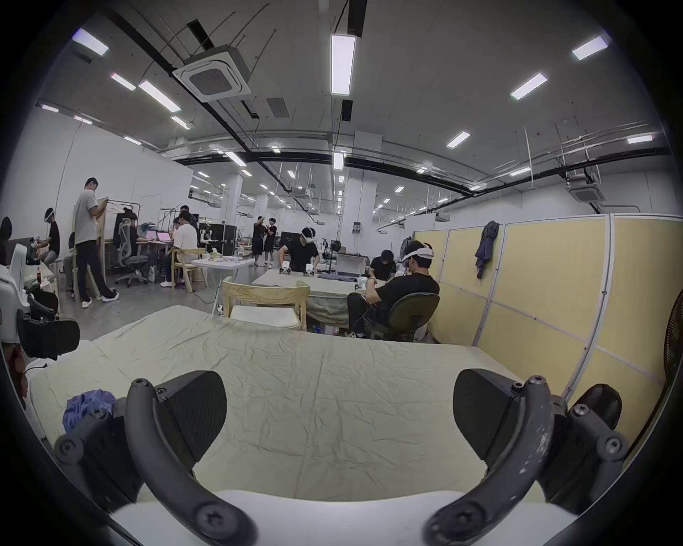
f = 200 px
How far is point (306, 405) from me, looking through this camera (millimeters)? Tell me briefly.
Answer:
Looking through the camera, point (306, 405) is about 534 mm away.
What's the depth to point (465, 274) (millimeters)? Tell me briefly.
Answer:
Point (465, 274) appears at a camera distance of 1822 mm.
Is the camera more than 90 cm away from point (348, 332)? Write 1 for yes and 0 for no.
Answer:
1
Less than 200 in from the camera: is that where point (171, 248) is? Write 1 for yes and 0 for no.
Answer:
1
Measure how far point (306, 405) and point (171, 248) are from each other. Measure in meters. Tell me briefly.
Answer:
Point (306, 405) and point (171, 248) sit about 3.348 m from each other.
